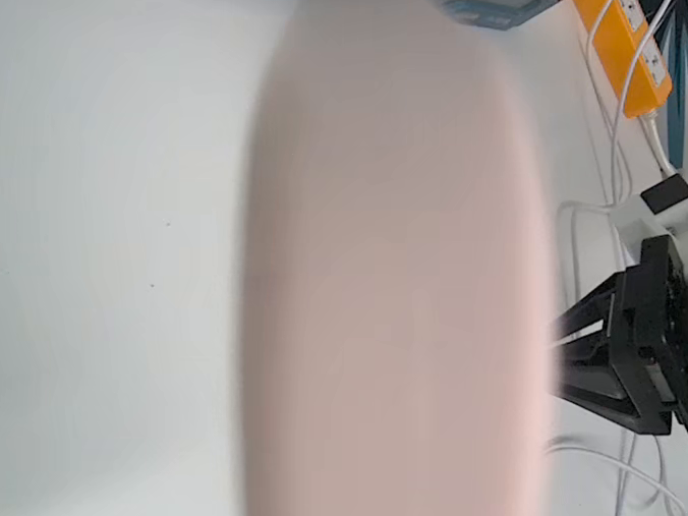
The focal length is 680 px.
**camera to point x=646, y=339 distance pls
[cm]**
around 30.7cm

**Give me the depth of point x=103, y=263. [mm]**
around 252mm

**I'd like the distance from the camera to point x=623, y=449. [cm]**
around 48.6cm

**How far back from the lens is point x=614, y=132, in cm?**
around 59.5cm

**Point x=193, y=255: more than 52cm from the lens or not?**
no

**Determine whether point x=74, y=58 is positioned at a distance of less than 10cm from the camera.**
no

